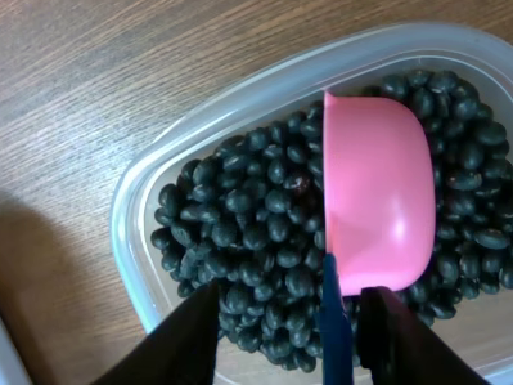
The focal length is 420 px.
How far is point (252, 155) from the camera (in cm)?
15.5
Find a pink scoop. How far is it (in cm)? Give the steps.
Pixel: (381, 209)
Opposite edges: (324, 194), (433, 190)
Size in pixels = √((433 − 324)² + (194 − 190)²) = 109 px
True size ≈ 3.6 cm
Distance = focal length × true size ÷ size in pixels = 420 × 3.6 ÷ 109 = 13.9 cm
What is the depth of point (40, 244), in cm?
26.6
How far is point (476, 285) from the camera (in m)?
0.158
